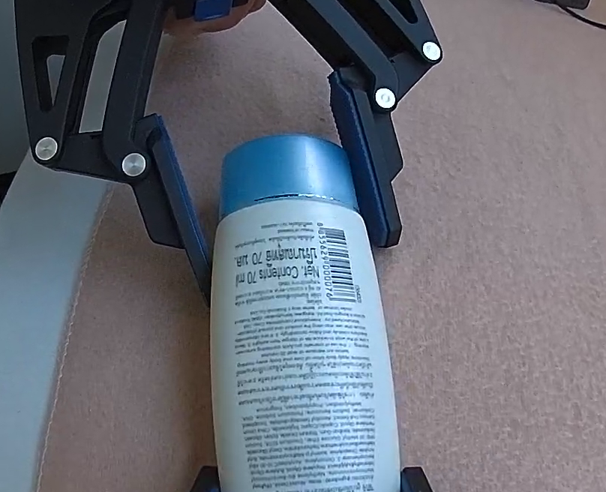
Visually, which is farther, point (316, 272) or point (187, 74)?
point (187, 74)

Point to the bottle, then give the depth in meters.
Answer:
(304,367), 0.102 meters

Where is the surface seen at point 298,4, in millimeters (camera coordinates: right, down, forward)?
(-2, -79, 136)

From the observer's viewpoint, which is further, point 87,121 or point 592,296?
point 87,121

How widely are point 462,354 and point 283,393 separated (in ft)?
0.223

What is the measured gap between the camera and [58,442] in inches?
4.89

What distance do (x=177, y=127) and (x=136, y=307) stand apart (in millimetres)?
95

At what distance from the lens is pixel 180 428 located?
127 mm

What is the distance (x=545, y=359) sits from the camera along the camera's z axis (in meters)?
0.137

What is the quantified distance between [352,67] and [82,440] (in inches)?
5.76

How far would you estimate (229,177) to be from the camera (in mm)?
144

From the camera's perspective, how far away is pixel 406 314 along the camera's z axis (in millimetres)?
147

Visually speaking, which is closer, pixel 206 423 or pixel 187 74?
pixel 206 423

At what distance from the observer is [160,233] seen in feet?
0.457

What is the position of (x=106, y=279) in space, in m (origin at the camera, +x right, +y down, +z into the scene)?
(-0.072, 0.010, 0.160)

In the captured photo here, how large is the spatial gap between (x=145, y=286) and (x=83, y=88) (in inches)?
2.87

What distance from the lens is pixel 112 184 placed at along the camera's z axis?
19.0 centimetres

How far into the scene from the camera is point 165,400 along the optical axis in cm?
13.2
